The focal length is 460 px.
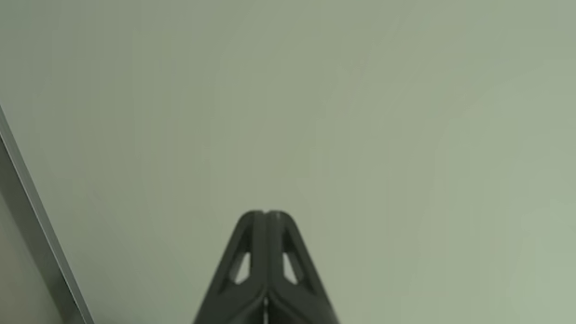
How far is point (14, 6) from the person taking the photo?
1.785ft

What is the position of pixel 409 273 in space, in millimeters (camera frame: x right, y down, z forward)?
(202, 185, 754)

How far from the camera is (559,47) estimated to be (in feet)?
1.800

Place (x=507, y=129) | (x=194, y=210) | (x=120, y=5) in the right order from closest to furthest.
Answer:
1. (x=120, y=5)
2. (x=507, y=129)
3. (x=194, y=210)

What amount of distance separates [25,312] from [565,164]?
2.916ft

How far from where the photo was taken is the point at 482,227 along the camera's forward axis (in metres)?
0.696

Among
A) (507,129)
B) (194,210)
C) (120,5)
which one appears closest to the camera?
(120,5)

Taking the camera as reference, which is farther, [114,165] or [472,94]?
[114,165]

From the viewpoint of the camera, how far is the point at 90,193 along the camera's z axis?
686 mm

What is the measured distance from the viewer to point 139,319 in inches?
32.95

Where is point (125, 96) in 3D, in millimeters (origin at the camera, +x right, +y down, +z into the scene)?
(-218, -89, 603)

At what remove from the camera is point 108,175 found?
0.667 meters

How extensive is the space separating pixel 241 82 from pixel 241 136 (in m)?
0.078

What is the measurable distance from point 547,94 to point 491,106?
64mm

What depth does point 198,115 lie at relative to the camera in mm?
616

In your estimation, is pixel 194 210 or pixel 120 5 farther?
pixel 194 210

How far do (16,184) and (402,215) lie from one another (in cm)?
65.3

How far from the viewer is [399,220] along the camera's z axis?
2.292 ft

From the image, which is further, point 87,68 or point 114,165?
point 114,165

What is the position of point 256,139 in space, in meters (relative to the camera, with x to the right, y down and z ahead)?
(-0.043, -0.032, 0.632)

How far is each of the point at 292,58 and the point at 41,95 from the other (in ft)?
1.135

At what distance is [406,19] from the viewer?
0.545 metres

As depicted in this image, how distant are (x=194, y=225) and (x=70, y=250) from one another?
0.776ft
